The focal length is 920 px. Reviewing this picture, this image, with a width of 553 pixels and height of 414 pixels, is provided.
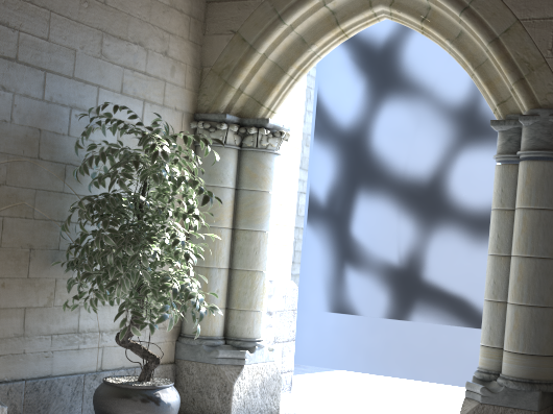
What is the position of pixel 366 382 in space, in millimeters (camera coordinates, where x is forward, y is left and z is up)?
(7361, -728, -1414)

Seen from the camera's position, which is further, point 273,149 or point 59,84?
point 273,149

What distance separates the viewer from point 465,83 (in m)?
6.56

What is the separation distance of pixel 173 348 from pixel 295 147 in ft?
6.06

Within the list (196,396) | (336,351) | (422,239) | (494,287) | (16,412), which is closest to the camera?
(16,412)

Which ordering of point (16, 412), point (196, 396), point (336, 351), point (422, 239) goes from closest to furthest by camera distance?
point (16, 412)
point (196, 396)
point (422, 239)
point (336, 351)

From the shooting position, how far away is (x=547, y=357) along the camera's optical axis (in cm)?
431

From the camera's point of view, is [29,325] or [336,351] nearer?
[29,325]

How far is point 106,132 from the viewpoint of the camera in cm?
469

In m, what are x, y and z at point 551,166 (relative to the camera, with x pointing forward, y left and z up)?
(4.35, -1.30, 0.19)

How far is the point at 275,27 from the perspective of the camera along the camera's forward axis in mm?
5169

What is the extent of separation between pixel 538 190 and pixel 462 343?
664 cm

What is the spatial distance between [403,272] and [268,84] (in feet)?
6.58

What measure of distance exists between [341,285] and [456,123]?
145 cm

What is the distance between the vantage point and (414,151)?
22.0 feet

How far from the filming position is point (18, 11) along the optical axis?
4.14m

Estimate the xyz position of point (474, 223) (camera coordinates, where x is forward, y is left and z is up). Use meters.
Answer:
(6.44, -1.39, -0.12)

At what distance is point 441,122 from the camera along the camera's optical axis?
662 cm

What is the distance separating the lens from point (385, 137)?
6825 millimetres

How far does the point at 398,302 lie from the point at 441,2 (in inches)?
102

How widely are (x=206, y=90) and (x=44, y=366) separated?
1.87 m

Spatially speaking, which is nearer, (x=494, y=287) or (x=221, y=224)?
(x=494, y=287)

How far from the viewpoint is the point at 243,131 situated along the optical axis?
5335mm
